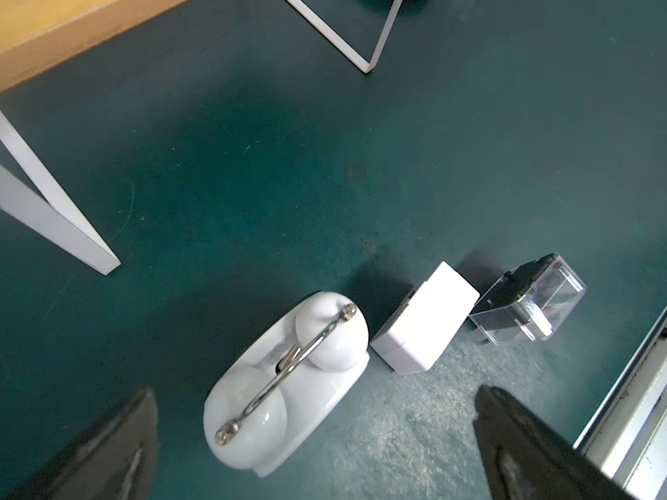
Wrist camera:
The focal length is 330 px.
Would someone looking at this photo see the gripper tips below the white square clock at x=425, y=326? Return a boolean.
True.
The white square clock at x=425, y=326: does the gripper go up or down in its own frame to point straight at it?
To aim directly at the white square clock at x=425, y=326, the end effector must shift, in its own frame, down.
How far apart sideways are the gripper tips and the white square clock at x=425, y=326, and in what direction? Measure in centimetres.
For the white square clock at x=425, y=326: 6.2 centimetres to the right.
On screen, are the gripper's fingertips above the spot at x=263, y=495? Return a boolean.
True.
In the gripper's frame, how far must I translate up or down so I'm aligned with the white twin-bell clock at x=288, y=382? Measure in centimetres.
The gripper's vertical error to the white twin-bell clock at x=288, y=382, expressed in its own frame, is 3.7 centimetres down.
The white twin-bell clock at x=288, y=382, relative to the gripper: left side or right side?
left
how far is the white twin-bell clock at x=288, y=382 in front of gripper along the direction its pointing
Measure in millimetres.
37 millimetres along the approach axis.
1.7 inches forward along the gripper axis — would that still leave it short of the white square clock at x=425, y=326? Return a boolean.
true
